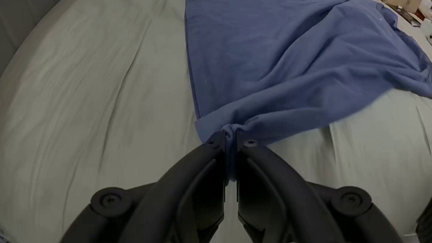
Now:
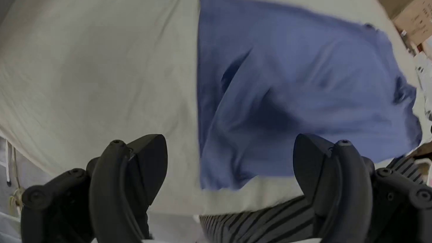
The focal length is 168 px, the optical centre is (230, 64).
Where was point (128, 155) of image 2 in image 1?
on the gripper
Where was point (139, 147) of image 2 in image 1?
on the gripper
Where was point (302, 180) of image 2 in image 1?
on the gripper
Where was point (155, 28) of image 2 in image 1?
[96, 137]
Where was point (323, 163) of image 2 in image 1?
on the gripper
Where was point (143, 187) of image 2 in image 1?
on the gripper
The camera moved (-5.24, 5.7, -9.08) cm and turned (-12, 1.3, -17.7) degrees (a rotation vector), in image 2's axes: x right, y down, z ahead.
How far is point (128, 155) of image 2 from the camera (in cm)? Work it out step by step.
Same point in image 1: it moves with the camera, so can't triangulate
Estimated depth ≈ 6.3 cm
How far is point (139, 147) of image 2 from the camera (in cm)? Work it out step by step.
Same point in image 1: it moves with the camera, so can't triangulate
Estimated depth ≈ 7.5 cm
